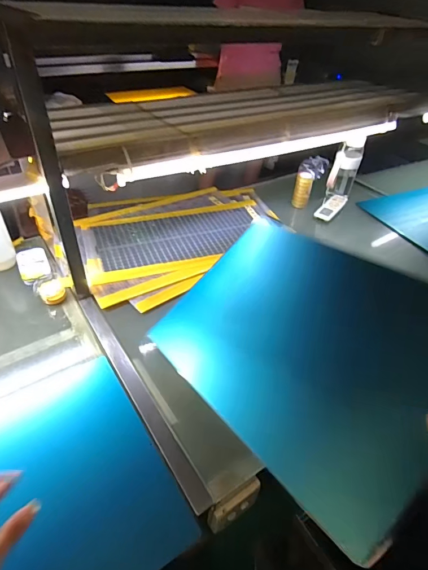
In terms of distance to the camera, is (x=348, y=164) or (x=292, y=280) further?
(x=348, y=164)

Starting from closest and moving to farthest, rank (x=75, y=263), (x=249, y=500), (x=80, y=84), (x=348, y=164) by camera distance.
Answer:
(x=249, y=500), (x=75, y=263), (x=348, y=164), (x=80, y=84)

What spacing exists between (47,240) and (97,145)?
1.326 ft

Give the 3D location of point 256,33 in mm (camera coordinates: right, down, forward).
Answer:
(213, -1257, 1771)

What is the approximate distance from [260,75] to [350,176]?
38.23 inches

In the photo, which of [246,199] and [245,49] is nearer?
[246,199]

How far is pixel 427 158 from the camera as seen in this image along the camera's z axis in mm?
1504

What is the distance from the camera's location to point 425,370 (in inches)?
28.80

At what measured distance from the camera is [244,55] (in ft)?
5.780

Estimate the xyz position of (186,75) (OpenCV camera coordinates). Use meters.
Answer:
(-0.145, -1.109, 1.878)

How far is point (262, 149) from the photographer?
855mm

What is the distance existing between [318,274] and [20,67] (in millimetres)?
709

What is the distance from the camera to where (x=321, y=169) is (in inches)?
43.48

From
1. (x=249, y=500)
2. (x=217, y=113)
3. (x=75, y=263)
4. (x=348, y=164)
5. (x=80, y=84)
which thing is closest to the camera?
(x=249, y=500)

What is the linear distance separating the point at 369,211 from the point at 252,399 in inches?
28.65

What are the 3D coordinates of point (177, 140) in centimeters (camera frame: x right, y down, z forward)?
(-7.4, -29.0, 70.9)

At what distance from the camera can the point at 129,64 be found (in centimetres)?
173.5

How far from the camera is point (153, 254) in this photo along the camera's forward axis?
91.4 cm

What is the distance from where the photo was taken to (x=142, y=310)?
77.9cm

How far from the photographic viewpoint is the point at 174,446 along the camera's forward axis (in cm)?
56.8

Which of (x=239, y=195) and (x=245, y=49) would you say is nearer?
(x=239, y=195)

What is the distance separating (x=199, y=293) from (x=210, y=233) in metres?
0.284

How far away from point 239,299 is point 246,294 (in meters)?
0.036
